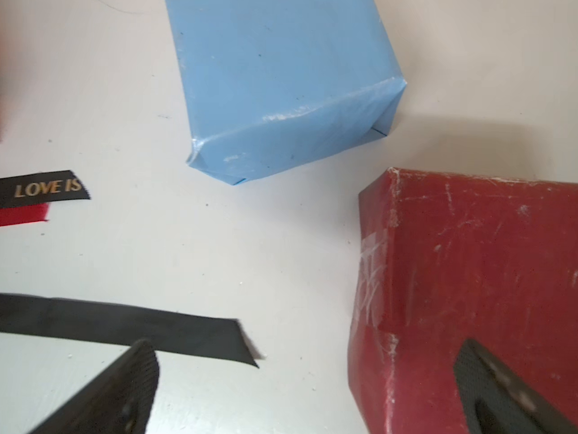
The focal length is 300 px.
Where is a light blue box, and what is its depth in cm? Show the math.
Pixel: (293, 82)
Edges: (182, 82), (381, 22)
Size in the image = √((381 - 182)² + (82 - 22)²) = 208 px
True size ≈ 13.0 cm
Distance from the camera = focal length · true size / size in the image = 300 · 13.0 / 208 = 18.8 cm
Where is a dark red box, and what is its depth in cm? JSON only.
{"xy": [508, 263], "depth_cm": 15.8}
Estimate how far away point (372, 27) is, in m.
0.191
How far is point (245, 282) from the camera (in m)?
0.230
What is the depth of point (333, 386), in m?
0.212
